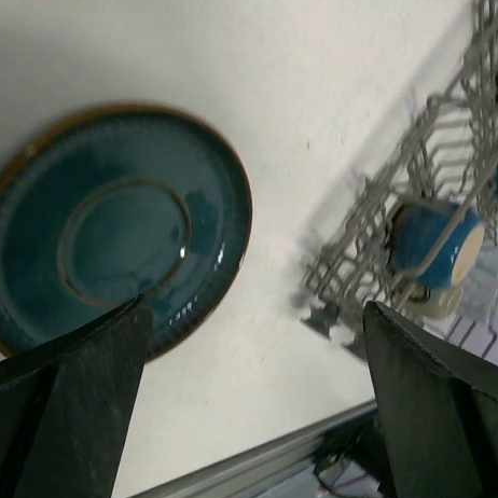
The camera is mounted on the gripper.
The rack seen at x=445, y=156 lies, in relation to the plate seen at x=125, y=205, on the right side of it in the image.
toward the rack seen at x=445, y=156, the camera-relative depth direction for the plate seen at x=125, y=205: farther
